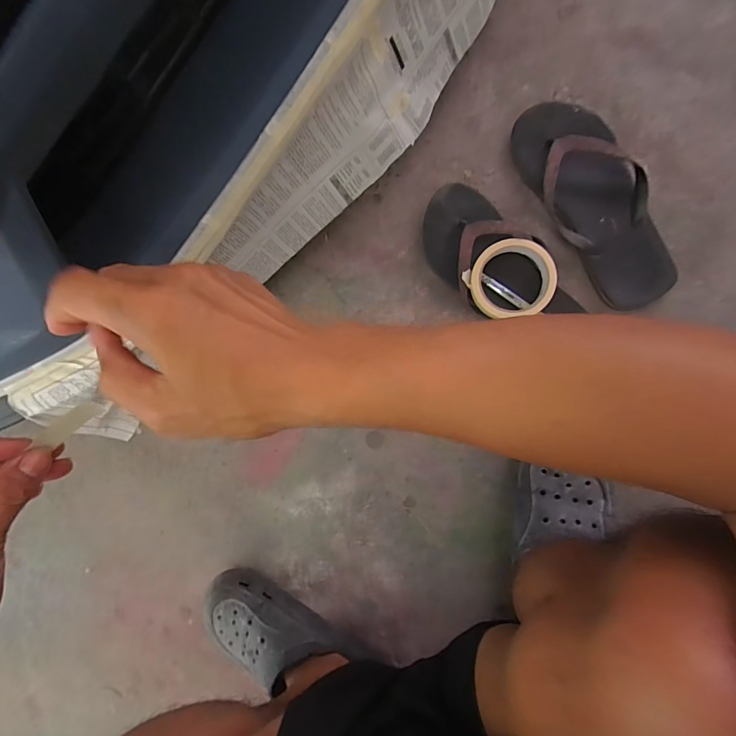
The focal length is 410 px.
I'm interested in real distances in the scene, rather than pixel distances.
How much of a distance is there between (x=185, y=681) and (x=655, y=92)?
1054 millimetres

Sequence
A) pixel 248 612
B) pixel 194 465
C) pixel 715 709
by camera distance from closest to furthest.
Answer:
1. pixel 715 709
2. pixel 248 612
3. pixel 194 465

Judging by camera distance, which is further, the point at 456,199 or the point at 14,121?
the point at 456,199

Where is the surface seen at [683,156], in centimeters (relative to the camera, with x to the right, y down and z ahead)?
(37.7, -25.3, 48.5)

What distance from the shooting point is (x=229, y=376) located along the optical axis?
0.184 m

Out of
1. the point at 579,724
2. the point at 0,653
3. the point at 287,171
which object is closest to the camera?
the point at 579,724

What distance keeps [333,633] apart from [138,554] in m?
0.337

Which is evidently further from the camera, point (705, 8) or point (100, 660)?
point (100, 660)

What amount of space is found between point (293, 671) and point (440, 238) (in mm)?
599

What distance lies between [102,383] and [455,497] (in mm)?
465

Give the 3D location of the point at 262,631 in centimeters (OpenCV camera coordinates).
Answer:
(-14.2, 35.3, 54.4)

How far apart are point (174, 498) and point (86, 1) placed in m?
0.598

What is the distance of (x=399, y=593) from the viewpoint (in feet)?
1.894

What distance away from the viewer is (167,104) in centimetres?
35.8

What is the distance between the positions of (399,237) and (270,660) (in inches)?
22.89

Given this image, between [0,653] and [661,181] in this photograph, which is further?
[0,653]

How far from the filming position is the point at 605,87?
501 millimetres

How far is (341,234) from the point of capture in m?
0.568

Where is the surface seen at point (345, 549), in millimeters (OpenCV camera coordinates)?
(-33, 264, 594)

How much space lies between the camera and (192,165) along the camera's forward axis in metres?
0.368

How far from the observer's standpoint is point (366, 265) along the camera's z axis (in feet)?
1.846

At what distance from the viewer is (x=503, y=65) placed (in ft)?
1.702

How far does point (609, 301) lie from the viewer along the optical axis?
493 mm
